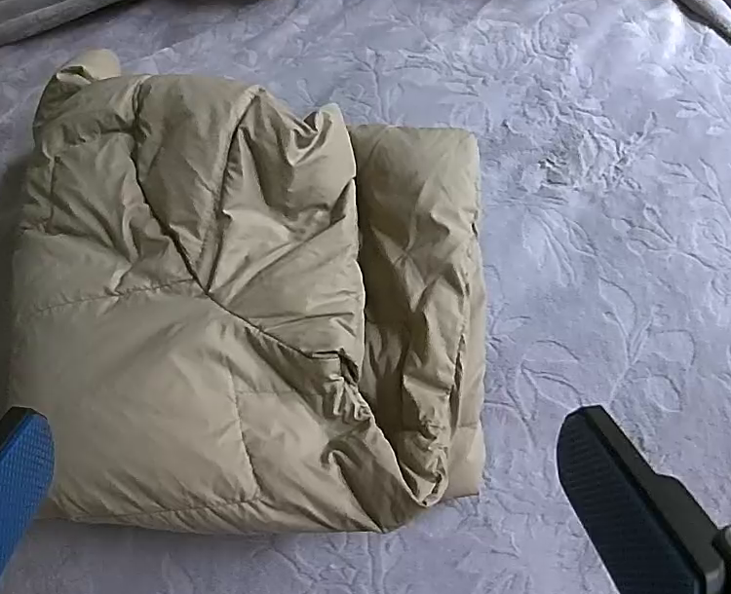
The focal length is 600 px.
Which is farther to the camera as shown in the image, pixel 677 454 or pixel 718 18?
pixel 718 18

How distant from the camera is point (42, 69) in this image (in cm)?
59.1

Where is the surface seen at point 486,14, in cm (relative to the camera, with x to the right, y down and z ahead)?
(12.6, -27.7, 54.2)

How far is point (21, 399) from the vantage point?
11.74 inches

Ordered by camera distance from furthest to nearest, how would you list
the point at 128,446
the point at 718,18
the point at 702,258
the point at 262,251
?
the point at 718,18 > the point at 702,258 > the point at 262,251 > the point at 128,446

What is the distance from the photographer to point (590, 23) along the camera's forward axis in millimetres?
509

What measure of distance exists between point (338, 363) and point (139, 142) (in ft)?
0.623

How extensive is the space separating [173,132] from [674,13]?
1.688 ft

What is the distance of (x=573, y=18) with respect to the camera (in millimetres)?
513

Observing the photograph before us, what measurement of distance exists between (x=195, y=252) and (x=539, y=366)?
224 millimetres

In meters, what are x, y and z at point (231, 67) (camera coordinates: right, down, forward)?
(-0.130, -0.225, 0.548)

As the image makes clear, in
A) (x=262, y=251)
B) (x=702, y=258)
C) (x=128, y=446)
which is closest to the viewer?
(x=128, y=446)

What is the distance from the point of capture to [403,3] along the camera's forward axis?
0.577 m

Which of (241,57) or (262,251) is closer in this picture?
(262,251)

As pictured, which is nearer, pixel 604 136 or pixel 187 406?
pixel 187 406

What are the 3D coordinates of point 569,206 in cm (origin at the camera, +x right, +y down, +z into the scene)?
(15.4, -6.5, 43.0)

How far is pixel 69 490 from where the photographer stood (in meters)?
0.272

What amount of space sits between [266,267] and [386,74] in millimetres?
275

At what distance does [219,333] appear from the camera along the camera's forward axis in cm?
29.7

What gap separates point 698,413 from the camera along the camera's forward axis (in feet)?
1.134

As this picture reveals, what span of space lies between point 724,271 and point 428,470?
0.277 metres

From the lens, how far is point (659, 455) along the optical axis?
13.38 inches

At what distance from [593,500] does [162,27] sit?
66.7 centimetres
